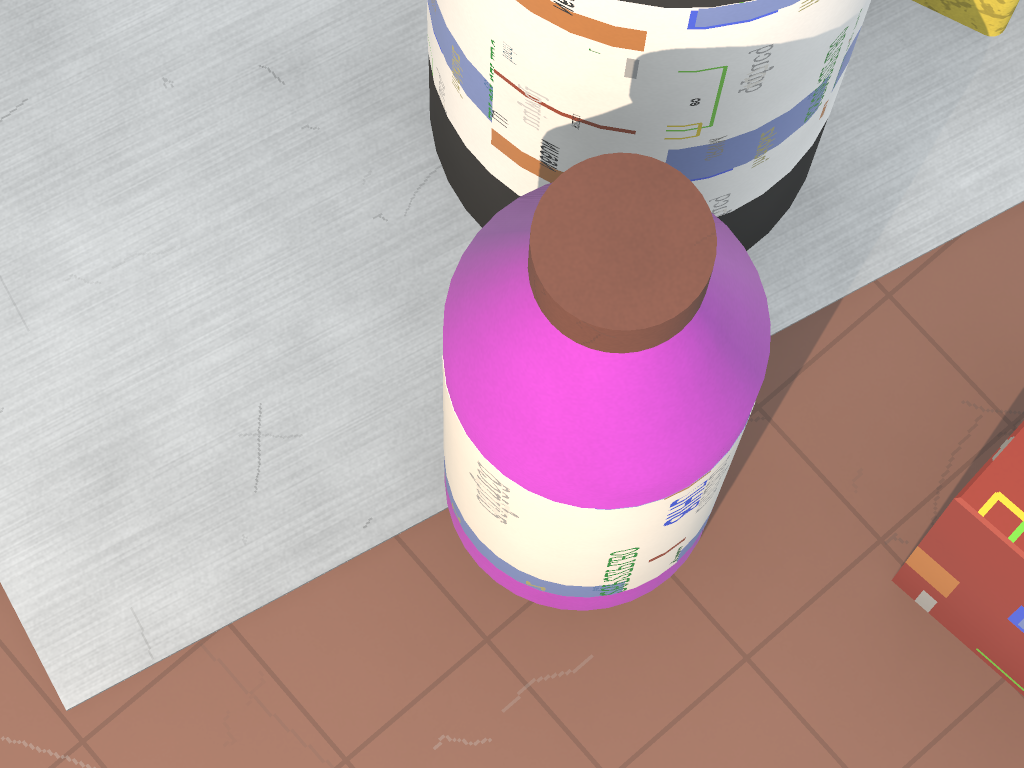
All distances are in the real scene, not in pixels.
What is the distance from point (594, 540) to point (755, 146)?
8.3 cm

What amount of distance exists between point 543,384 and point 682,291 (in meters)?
0.04

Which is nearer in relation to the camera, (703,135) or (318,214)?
(703,135)

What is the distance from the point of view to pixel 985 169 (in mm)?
619

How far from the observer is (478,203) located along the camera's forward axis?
1.971 feet

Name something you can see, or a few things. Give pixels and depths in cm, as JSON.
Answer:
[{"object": "bottle", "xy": [597, 381], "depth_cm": 46.2}]

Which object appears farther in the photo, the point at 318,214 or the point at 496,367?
the point at 318,214

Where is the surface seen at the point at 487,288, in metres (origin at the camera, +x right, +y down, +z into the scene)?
(-0.004, -0.016, 0.476)

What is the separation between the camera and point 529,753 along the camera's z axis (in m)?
0.58

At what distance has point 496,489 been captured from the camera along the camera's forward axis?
51.4 centimetres

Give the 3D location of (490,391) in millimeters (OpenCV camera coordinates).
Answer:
(-4, 1, 478)

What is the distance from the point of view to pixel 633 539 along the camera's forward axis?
1.727 feet

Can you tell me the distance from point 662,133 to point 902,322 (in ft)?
0.38

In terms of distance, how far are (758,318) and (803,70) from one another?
0.05 metres

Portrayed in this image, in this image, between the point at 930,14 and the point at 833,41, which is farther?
the point at 930,14

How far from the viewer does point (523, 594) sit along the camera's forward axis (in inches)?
23.13

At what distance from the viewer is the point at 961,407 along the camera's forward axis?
23.84 inches

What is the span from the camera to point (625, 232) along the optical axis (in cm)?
44.3
